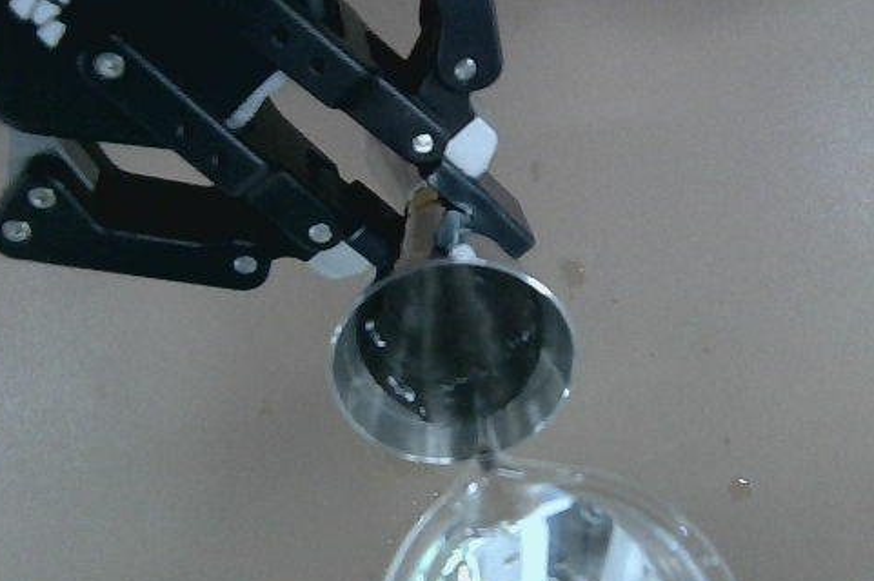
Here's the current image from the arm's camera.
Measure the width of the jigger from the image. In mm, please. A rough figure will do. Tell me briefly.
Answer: About 47 mm, judging by the image.
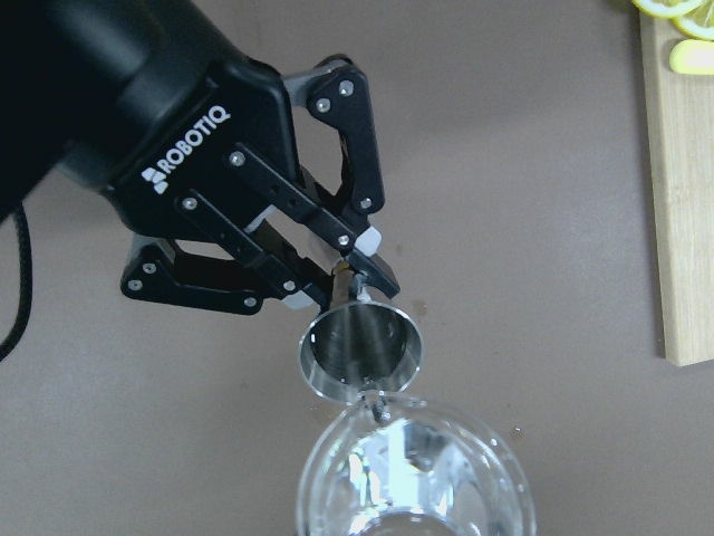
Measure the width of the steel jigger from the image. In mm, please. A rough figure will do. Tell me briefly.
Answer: About 47 mm, judging by the image.
